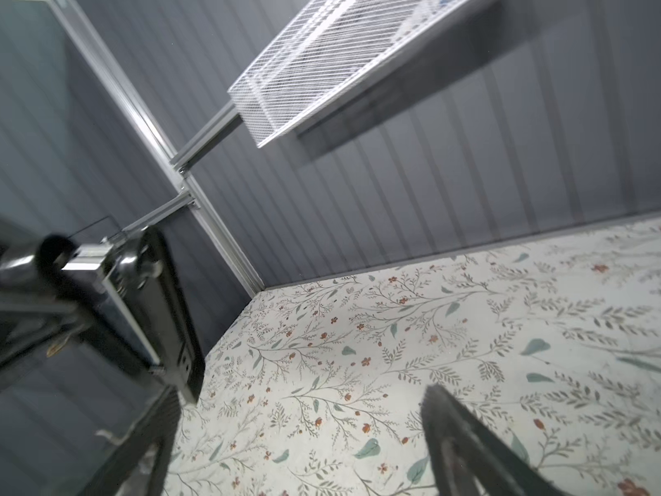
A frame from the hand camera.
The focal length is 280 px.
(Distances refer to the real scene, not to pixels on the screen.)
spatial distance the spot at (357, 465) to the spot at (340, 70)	48 cm
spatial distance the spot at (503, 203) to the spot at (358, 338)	34 cm
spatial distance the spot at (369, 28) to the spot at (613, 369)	45 cm
